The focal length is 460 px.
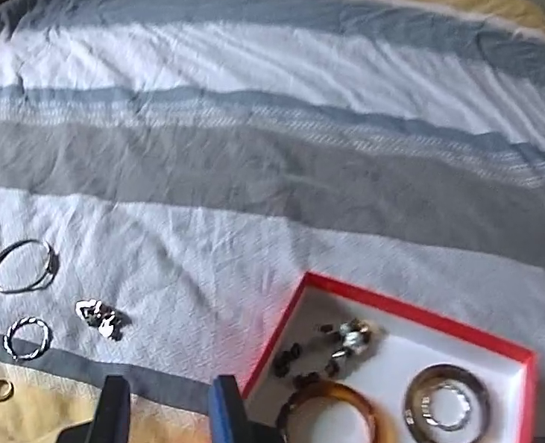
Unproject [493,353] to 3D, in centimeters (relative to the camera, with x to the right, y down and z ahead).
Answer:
(18.0, 9.6, 32.4)

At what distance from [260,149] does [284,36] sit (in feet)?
1.322

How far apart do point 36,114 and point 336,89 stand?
0.447 m

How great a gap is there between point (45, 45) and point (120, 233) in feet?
2.136

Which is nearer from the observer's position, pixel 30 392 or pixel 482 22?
pixel 30 392

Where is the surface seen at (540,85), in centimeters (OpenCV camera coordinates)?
(59.1, -29.8, 83.4)

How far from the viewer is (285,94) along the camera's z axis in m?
0.637

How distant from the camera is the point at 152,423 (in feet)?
0.918

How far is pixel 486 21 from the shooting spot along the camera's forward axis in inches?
43.16

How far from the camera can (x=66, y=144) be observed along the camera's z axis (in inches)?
21.15

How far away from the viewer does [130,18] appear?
3.071 feet

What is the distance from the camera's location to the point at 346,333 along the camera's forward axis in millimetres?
347

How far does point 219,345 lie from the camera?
0.333 m

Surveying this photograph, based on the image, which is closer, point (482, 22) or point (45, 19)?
point (45, 19)

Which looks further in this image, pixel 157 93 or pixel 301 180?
pixel 157 93

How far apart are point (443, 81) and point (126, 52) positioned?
0.560 m

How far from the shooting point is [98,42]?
0.812m

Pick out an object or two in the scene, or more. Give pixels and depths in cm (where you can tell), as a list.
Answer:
- red box (520, 355): 31.3 cm
- amber bangle (339, 426)
- dark ring bangle (444, 412)
